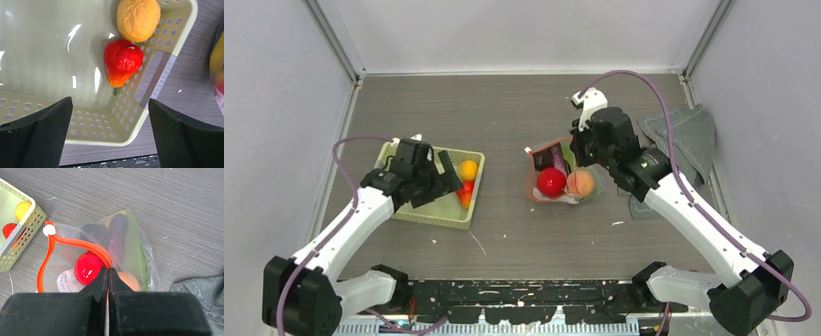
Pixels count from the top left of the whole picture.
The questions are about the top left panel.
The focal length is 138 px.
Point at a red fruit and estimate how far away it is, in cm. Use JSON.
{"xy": [122, 61], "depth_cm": 18.2}
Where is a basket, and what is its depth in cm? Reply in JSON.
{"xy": [52, 70], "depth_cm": 20.5}
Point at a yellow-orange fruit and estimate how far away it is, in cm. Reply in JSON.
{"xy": [138, 19], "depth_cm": 16.5}
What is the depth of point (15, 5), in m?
0.164
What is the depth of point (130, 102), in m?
0.216
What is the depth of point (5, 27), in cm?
16.8
